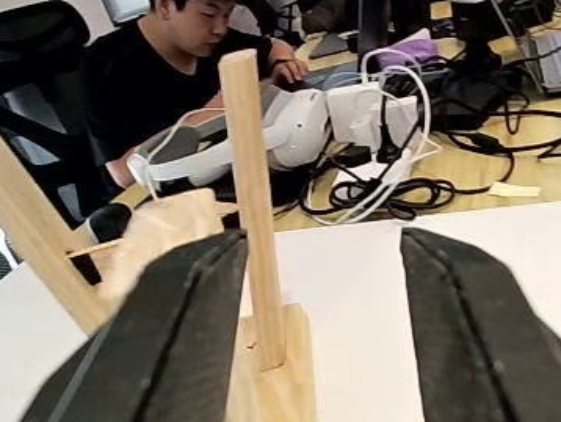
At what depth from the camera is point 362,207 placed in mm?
539

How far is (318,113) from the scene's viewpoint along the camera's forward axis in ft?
2.11

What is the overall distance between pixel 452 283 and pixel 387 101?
565 millimetres

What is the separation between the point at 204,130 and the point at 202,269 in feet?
2.49

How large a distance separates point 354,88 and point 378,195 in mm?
188

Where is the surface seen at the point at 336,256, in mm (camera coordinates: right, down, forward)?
(58, 47, 489)

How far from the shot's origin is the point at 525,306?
0.207 ft

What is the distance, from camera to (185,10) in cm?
108.9

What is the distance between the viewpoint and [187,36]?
1131 mm

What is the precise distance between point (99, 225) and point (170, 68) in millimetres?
605

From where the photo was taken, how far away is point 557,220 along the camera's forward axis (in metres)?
0.42

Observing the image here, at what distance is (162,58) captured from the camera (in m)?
1.19

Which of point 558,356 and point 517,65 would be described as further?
point 517,65

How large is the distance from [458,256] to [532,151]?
1.860 feet

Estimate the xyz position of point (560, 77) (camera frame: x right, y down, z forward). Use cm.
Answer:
(43.0, -20.5, 69.8)

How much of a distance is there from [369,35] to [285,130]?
1.513ft

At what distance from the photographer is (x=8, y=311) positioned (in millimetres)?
612

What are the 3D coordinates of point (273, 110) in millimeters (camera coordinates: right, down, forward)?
(-9, -134, 639)

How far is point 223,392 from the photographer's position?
84 millimetres
